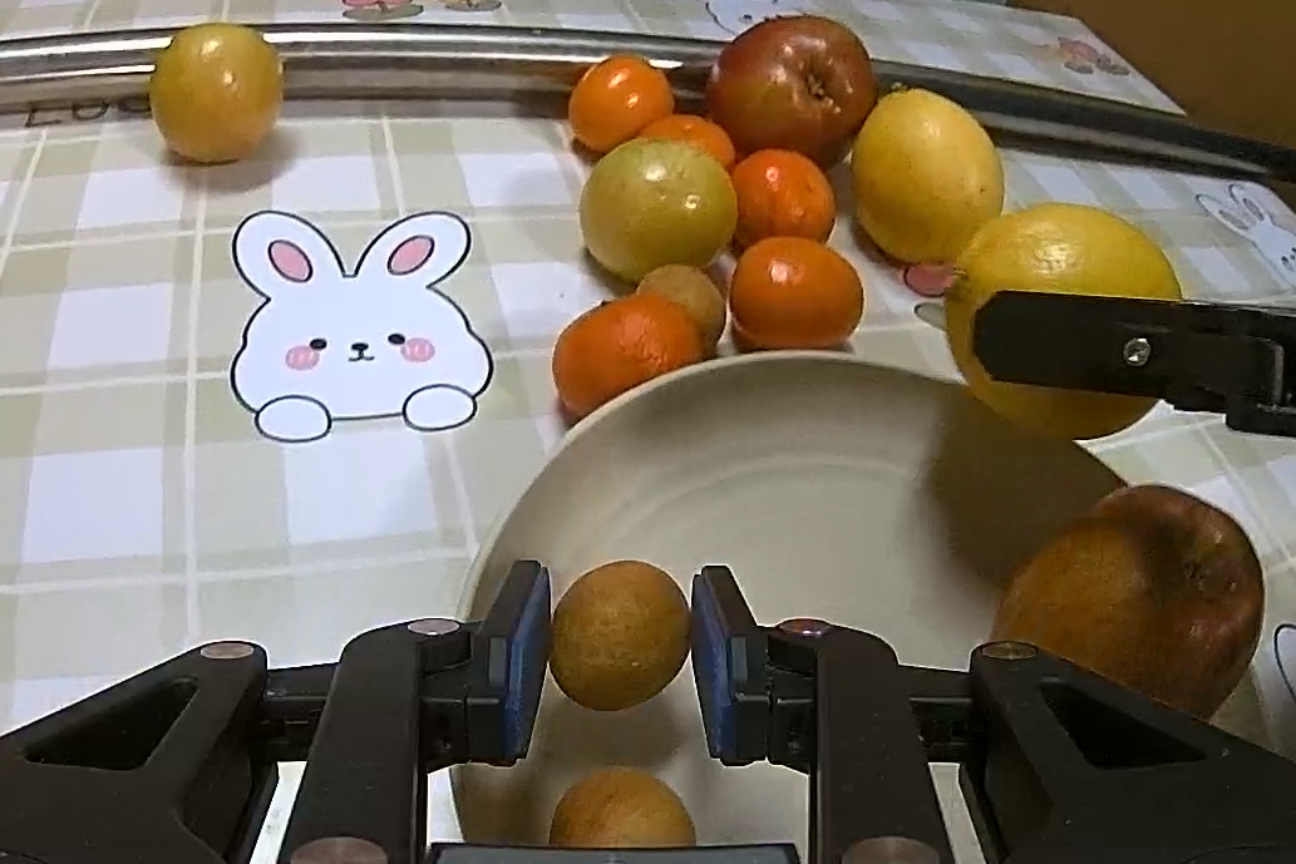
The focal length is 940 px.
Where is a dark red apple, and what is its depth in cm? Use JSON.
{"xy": [793, 89], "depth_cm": 31.0}
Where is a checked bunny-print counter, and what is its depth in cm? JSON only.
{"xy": [6, 394], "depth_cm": 20.8}
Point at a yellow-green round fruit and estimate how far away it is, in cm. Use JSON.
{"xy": [659, 208], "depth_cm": 26.7}
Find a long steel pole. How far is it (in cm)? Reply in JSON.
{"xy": [408, 52], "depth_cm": 32.5}
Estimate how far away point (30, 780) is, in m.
0.060
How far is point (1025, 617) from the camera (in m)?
0.182
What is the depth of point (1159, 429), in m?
0.290
